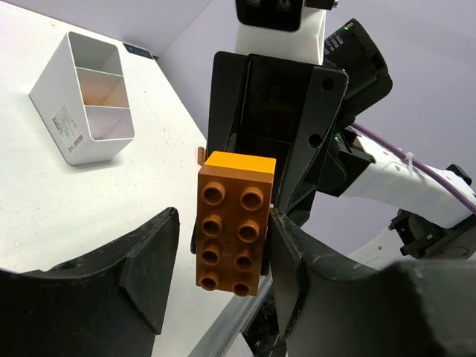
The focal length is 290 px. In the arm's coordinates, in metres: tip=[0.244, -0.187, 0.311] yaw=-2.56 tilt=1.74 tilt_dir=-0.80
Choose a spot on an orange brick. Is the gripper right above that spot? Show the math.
Orange brick: at (232, 224)
Going straight down, the gripper lands: below the image
Offset right in the image ≈ -0.004 m
Offset up in the image ≈ -0.018 m (as if seen from straight overhead; perspective puts the point's pixel above the landing spot)
Image right, in the arm's axes = (cos(yaw), sin(yaw)) = (cos(-2.56), sin(-2.56)) = (-0.836, -0.549)
Image up, in the arm's axes = (-sin(yaw), cos(yaw)) = (0.549, -0.836)
Move = offset right · image right + offset up · image up = -0.004 · (-0.836, -0.549) + (-0.018) · (0.549, -0.836) = (-0.007, 0.017) m
Target = tip + move = (0.244, -0.187) + (-0.007, 0.017) = (0.237, -0.170) m
Length of the move = √((-0.007)² + 0.017²) = 0.018 m
Lined up (within 0.02 m)? 0.018 < 0.02, so yes
